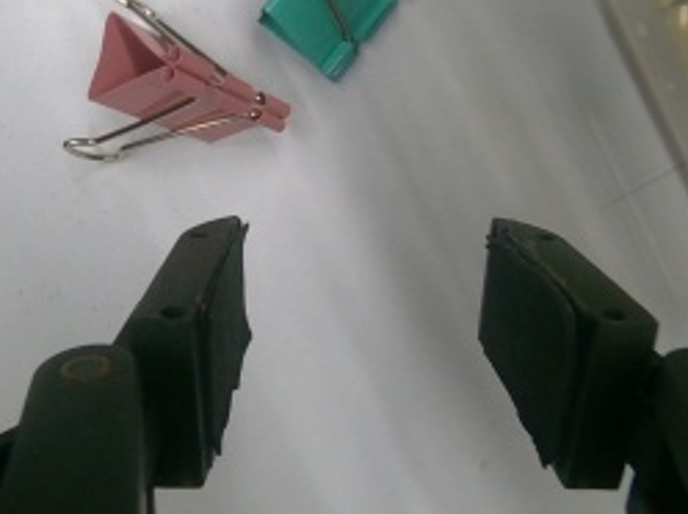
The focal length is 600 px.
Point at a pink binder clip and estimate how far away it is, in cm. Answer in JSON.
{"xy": [161, 81], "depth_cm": 12.6}
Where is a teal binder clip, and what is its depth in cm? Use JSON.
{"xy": [332, 1], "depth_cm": 15.1}
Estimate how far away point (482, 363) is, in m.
0.171
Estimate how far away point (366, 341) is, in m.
0.172
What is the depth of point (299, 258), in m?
0.171
